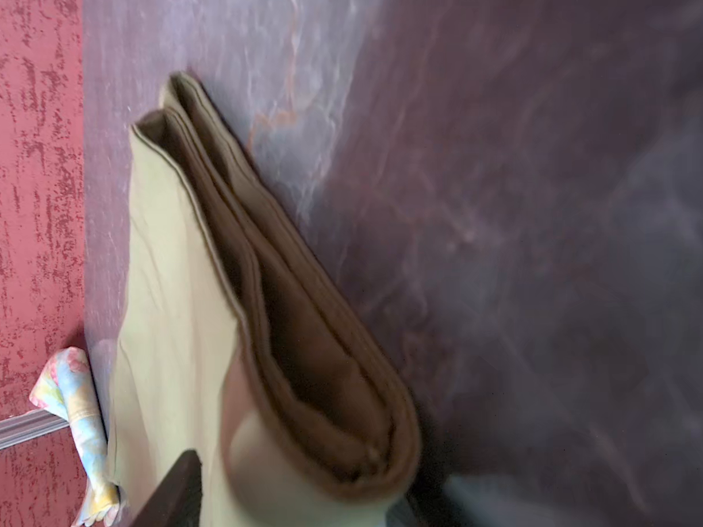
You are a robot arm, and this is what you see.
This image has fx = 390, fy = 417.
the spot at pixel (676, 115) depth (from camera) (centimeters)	5.7
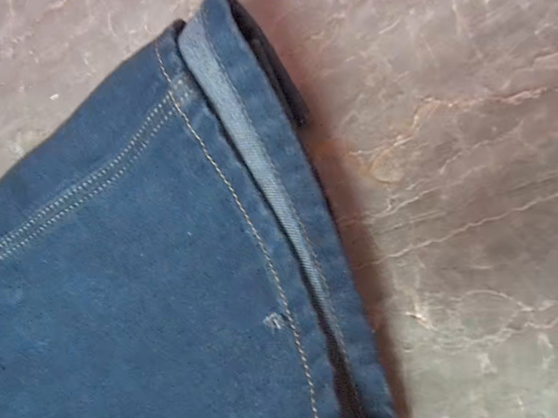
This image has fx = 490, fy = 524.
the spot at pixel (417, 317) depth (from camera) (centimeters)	19.6
